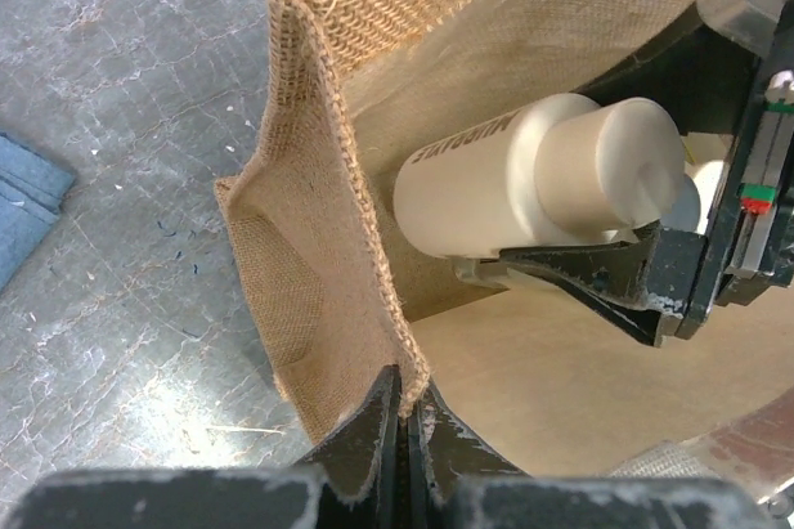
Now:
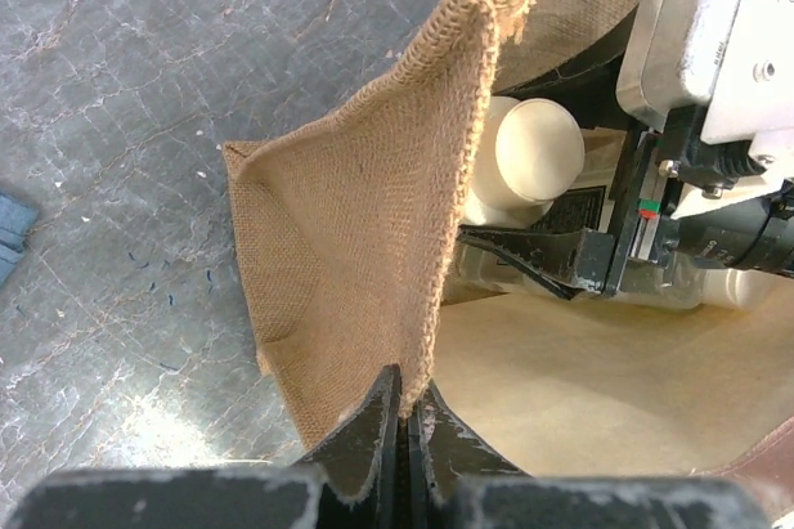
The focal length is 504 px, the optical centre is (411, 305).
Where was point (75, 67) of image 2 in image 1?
[115, 41]
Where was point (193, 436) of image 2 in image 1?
[211, 403]
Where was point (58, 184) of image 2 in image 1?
[94, 152]
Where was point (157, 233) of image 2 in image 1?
[185, 204]
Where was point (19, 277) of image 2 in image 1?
[54, 239]
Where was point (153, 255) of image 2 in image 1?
[181, 225]
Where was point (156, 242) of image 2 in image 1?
[184, 212]
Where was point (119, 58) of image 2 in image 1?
[156, 33]
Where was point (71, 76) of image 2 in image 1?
[111, 49]
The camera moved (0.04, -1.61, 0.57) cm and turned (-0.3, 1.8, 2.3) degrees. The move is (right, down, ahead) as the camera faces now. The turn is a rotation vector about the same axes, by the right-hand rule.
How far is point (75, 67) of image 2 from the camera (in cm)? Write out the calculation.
Match in image 1: (115, 41)
Lens distortion: small
With the camera's turn undone = (115, 41) rotated by (0.3, -1.8, -2.3) degrees = (82, 45)
Disparity in y = 45 - 67 = -22 px
Pixels from centre = 45 - 305 = -260 px
Depth = (focal length * move down - pixels from centre * move ahead) / disparity = (504 * (-1.61) - (-260) * 0.57) / (-22) = (-811.44 - (-148.2)) / (-22) = -663.24 / (-22) = 30.1 cm
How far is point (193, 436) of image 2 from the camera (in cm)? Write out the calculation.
Match in image 1: (211, 403)
Lens distortion: small
With the camera's turn undone = (211, 403) rotated by (0.3, -1.8, -2.3) degrees = (197, 410)
Disparity in y = 410 - 436 = -26 px
Pixels from centre = 410 - 305 = 105 px
Depth = (focal length * move down - pixels from centre * move ahead) / disparity = (504 * (-1.61) - 105 * 0.57) / (-26) = (-811.44 - 59.85) / (-26) = -871.29 / (-26) = 33.5 cm
